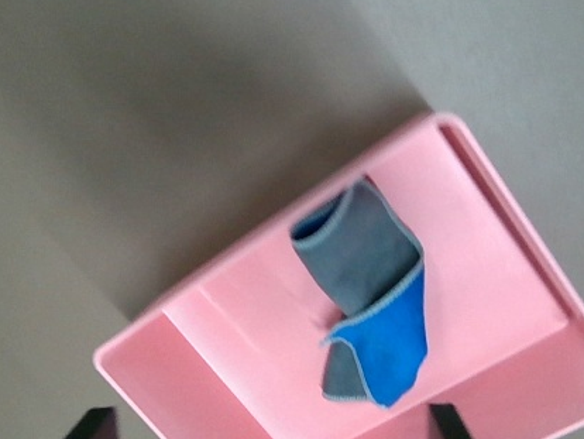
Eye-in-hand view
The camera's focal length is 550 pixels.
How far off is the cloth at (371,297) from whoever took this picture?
431 millimetres.
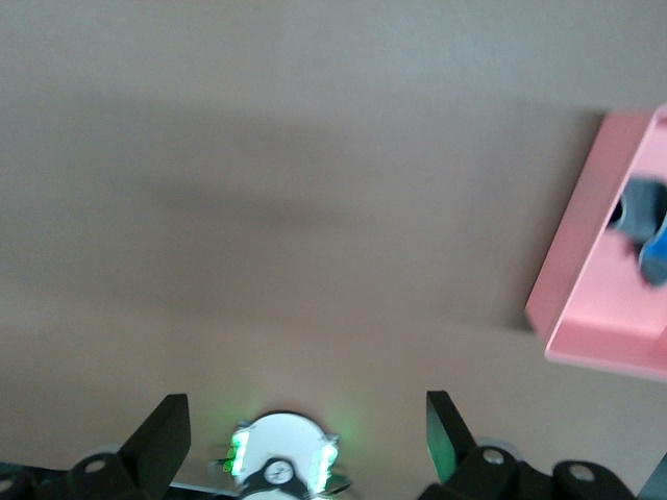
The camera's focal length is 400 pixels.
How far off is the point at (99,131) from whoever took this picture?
542 millimetres.
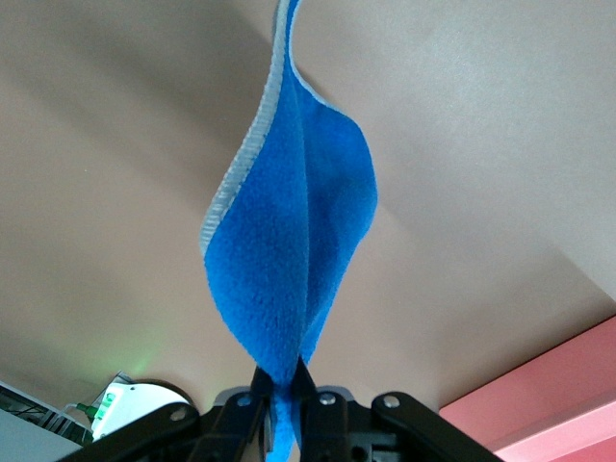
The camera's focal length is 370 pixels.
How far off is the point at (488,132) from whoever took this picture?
371 millimetres.
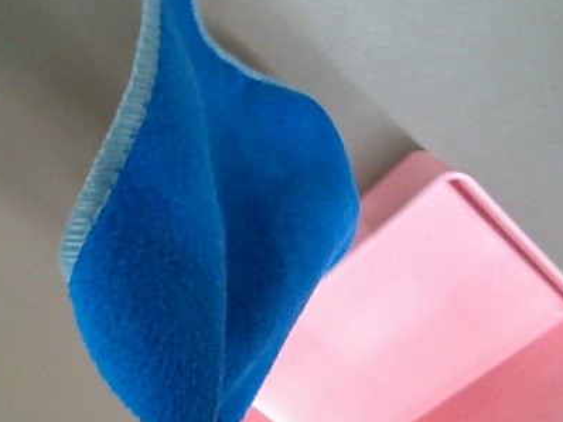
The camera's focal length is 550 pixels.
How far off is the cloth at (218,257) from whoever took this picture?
143 millimetres.
